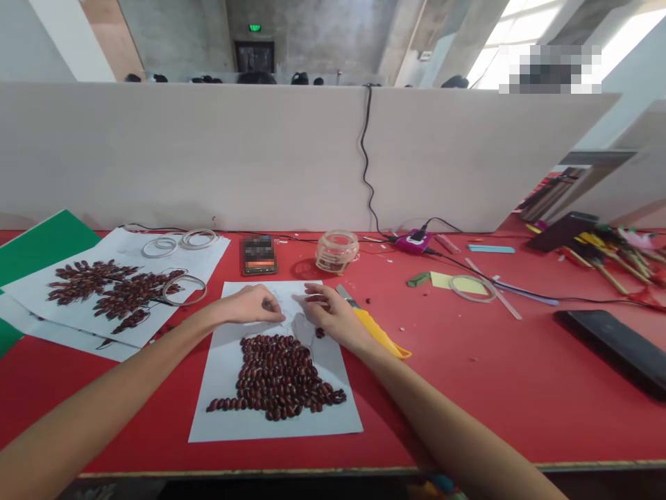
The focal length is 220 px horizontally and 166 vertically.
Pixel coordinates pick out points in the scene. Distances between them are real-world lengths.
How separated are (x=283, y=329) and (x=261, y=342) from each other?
1.81 inches

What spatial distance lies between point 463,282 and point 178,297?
0.61 meters

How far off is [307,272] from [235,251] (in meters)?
0.20

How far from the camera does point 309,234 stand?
626 mm

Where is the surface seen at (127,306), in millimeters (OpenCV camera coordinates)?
(-382, 141, 338)

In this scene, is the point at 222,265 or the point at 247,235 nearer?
the point at 222,265

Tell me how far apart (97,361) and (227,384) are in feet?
0.73

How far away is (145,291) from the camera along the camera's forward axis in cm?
36.9

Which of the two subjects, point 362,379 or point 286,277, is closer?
point 362,379

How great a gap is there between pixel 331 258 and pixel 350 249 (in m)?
0.04

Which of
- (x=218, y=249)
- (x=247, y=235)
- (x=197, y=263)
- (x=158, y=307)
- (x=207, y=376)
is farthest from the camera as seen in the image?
(x=247, y=235)

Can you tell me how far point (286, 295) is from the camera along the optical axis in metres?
0.44

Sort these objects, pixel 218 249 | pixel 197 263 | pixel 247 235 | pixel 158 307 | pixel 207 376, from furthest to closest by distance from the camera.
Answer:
pixel 247 235 → pixel 218 249 → pixel 197 263 → pixel 158 307 → pixel 207 376

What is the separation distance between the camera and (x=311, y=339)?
1.219ft

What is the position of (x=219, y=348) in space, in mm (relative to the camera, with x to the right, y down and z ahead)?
(-182, 212, 323)

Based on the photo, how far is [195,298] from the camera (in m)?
0.39

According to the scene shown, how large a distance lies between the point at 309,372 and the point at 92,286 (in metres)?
0.48

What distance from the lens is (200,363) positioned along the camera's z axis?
11.70 inches

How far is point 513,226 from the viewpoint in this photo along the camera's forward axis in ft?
2.77

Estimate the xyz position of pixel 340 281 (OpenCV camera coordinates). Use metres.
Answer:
(0.015, 0.091, 0.494)

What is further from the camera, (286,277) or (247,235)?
(247,235)

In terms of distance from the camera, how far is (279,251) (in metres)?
0.53

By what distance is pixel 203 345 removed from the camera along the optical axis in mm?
317
